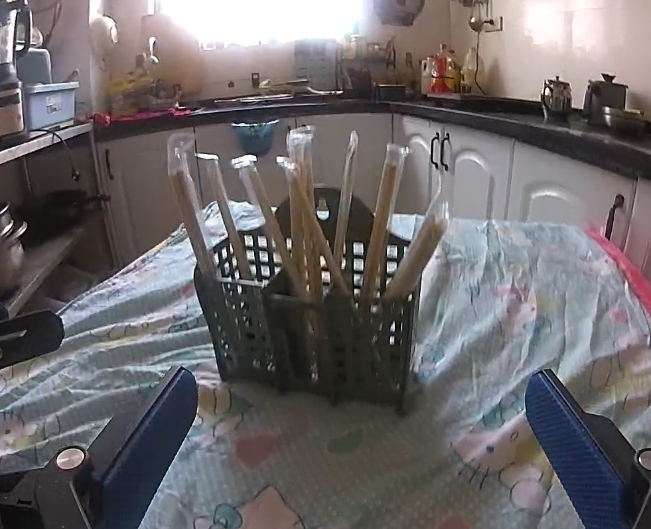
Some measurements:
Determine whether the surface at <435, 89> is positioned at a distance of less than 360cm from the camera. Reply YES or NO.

YES

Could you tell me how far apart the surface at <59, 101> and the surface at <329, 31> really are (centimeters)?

approx. 144.1cm

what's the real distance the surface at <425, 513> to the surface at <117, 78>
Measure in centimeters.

approx. 223.4cm

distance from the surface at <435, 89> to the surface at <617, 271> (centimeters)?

approx. 157.5cm

